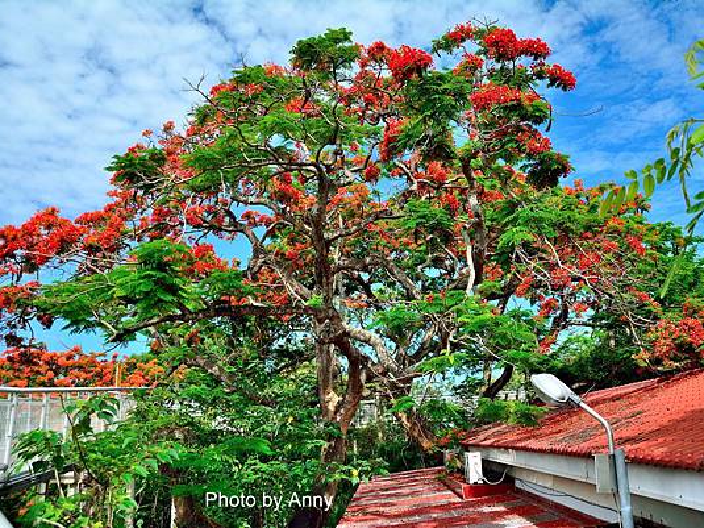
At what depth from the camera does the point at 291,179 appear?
1152cm

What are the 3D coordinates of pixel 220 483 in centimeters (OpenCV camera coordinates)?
(-216, 361, 855)

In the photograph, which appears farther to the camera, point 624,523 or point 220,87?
point 220,87

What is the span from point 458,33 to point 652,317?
7026mm

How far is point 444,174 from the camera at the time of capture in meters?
11.1

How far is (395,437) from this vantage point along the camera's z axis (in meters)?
18.1

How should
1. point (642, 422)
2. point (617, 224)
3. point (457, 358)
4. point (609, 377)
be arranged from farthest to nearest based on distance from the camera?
point (609, 377) > point (617, 224) > point (457, 358) > point (642, 422)

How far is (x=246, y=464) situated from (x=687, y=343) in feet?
26.3

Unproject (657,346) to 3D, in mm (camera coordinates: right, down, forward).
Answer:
(5244, 1424, 8770)

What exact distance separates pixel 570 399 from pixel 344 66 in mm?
8086

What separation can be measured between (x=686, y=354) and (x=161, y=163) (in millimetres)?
10330

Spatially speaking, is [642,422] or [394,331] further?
[394,331]

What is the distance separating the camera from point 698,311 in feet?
30.1

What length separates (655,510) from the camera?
3710 mm

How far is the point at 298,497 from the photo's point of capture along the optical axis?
10362 mm

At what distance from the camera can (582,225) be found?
10.6 metres

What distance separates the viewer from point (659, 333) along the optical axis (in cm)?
882

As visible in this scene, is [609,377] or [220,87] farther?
[609,377]

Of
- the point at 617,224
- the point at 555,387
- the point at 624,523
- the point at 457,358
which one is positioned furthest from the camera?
the point at 617,224

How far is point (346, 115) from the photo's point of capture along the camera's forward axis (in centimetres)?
1066

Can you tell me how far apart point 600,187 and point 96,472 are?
1109 centimetres

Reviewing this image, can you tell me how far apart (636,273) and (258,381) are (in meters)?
8.96

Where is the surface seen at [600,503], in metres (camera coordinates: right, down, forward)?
(2.33, 2.24, 4.79)
